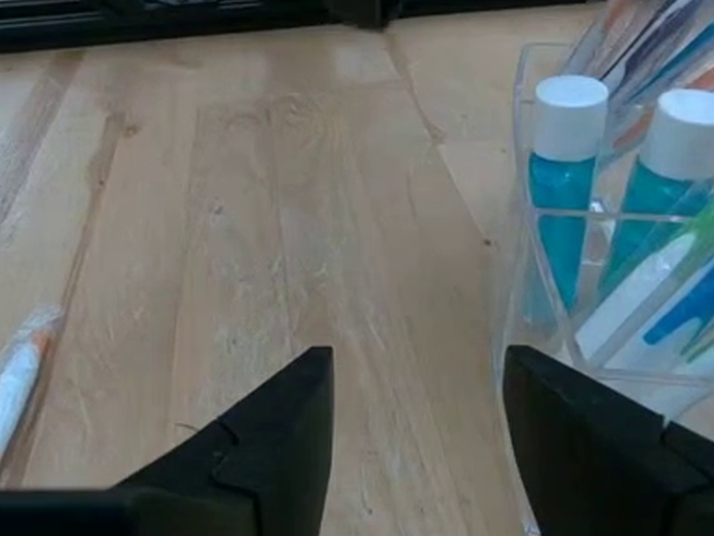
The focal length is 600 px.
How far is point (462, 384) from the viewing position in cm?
22.1

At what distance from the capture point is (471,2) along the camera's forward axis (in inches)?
20.11

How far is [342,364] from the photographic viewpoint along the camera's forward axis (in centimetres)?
23.1

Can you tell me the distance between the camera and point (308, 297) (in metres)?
0.259

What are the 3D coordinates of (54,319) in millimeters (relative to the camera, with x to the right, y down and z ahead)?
(-127, 22, 253)

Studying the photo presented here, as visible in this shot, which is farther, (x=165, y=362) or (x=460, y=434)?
(x=165, y=362)

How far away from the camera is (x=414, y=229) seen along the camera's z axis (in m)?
0.292

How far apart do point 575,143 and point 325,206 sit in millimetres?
149

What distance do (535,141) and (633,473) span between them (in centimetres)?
14.5

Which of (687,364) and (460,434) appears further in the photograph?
(460,434)

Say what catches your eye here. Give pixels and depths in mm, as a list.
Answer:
- holder (692, 301): 144 mm

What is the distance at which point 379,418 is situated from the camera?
21.2cm

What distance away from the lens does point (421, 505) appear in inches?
7.39

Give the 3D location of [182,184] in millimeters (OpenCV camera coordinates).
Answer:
(-95, -45, 327)

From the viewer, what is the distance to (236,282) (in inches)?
10.51

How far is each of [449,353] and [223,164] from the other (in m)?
0.182

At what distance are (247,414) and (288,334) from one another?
0.168 meters

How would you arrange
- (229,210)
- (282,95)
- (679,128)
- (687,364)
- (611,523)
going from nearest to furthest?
1. (611,523)
2. (687,364)
3. (679,128)
4. (229,210)
5. (282,95)
